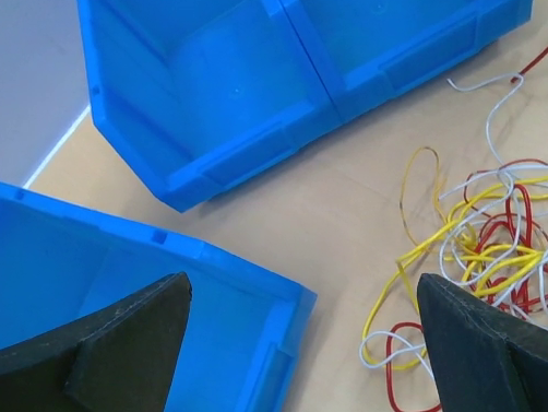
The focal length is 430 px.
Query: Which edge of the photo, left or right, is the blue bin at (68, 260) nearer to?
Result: Left.
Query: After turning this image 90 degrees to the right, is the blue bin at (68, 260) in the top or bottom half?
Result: Top.
